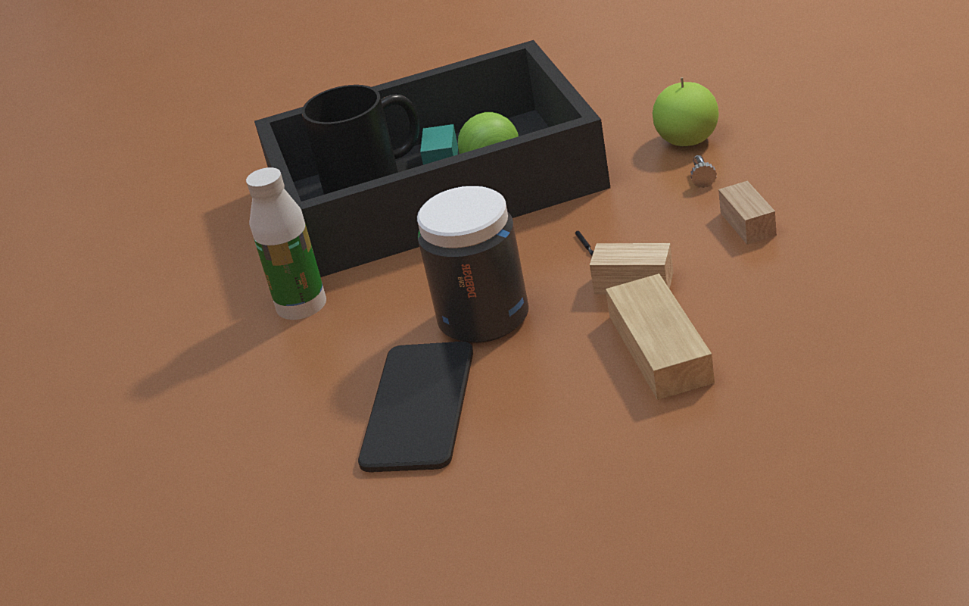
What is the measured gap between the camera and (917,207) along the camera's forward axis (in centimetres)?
127.8

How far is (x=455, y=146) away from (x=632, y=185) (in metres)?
0.20

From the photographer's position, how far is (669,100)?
139.8cm

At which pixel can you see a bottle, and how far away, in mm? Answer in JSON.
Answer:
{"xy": [284, 247], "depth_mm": 1256}

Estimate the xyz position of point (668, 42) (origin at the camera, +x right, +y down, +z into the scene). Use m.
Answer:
(0.205, -0.290, 1.621)

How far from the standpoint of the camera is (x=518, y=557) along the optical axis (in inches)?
39.94

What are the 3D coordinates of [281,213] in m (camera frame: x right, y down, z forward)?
(-0.174, -0.076, 1.244)

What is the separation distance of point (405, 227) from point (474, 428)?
27.8cm

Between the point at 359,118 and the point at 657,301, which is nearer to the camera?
the point at 657,301

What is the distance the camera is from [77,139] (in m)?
1.67

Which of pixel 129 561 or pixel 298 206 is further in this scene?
pixel 298 206

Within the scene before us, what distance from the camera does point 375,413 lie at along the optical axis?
115.8 cm

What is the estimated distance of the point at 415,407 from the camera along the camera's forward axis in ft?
3.79

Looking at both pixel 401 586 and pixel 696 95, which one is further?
pixel 696 95

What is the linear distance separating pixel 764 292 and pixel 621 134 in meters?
0.32

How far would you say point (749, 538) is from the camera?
3.253ft

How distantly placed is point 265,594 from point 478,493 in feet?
0.56

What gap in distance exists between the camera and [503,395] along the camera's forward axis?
1163 millimetres
